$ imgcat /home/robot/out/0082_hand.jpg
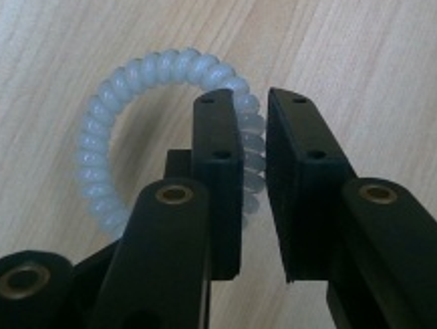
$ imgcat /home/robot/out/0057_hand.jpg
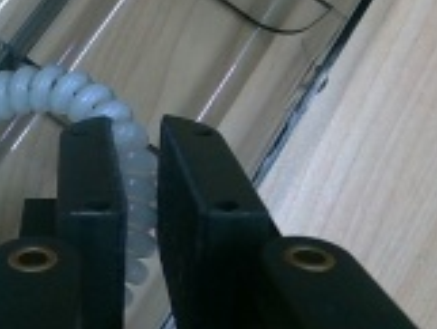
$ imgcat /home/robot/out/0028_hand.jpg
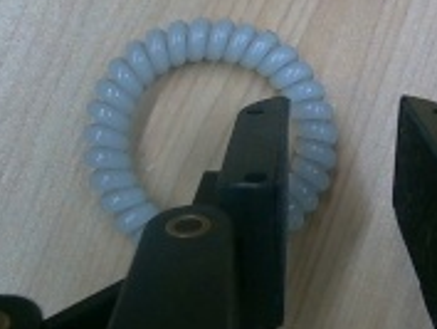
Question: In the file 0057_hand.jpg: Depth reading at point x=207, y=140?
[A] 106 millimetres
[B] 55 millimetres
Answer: [A]

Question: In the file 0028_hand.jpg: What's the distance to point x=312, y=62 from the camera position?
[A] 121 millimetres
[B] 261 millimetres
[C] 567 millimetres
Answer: [A]

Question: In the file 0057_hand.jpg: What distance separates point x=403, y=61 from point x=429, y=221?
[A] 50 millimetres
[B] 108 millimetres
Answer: [A]

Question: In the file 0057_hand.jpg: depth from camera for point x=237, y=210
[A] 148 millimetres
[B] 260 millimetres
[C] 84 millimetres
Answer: [C]

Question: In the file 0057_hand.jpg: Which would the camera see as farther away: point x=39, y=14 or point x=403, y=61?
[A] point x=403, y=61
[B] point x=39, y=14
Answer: [A]

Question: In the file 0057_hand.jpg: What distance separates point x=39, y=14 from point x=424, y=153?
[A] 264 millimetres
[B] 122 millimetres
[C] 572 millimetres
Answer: [B]

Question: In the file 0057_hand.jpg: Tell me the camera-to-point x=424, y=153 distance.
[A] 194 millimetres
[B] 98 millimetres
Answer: [A]

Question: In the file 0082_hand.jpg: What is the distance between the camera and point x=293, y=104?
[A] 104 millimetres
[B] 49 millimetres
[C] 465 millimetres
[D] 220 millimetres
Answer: [A]

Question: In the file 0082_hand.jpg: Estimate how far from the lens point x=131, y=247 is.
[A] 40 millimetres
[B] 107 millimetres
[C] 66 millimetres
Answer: [C]

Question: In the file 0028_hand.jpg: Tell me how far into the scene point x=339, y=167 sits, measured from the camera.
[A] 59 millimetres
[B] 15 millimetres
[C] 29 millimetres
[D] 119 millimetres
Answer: [D]

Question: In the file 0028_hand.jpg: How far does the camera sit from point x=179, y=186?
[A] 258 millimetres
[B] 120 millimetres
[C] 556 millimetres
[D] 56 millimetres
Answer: [B]

